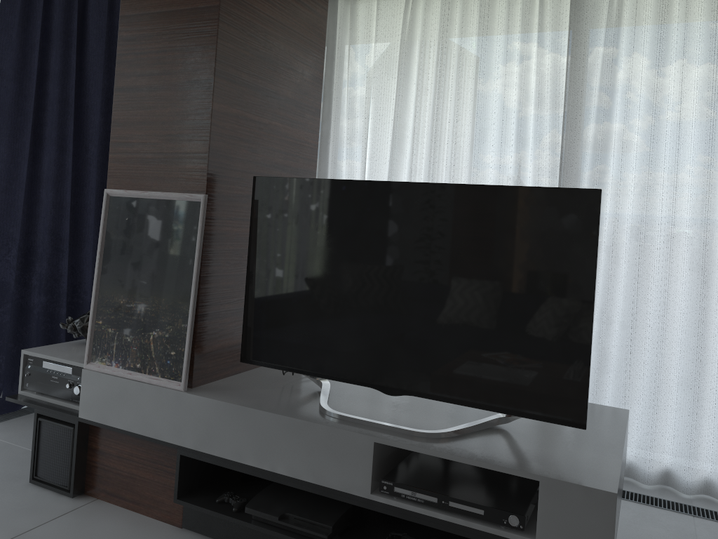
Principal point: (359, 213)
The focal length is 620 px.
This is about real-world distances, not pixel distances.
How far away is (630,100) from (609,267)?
820 millimetres

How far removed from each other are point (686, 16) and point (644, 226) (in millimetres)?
1005

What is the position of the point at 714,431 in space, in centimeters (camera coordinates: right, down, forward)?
(162, 99, 283)

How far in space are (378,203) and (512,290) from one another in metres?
0.53

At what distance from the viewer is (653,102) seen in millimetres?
2929

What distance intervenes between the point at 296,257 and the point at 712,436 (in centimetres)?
211

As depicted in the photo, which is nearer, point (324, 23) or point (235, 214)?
point (235, 214)

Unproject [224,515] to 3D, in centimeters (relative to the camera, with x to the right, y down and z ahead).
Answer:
(-45, 101, 209)

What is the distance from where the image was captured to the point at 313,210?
2.22 meters

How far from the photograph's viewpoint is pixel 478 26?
11.0ft

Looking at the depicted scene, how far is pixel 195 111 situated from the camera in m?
2.28

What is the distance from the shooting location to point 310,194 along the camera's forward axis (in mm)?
2230

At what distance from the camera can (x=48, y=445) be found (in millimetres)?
2465

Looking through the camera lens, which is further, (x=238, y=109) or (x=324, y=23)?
(x=324, y=23)

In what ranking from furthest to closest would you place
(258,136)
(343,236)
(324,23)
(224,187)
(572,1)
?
(572,1)
(324,23)
(258,136)
(224,187)
(343,236)

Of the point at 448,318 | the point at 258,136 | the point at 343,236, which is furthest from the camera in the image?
the point at 258,136

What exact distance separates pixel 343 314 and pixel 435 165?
1.50m

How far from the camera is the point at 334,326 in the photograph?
2168 millimetres

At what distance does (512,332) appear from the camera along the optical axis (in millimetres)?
1903

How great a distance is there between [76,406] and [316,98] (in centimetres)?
167

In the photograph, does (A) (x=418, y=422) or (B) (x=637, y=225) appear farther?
(B) (x=637, y=225)

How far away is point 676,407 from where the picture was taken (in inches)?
114

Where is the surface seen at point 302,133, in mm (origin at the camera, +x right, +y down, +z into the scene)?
(-258, -367, 2826)
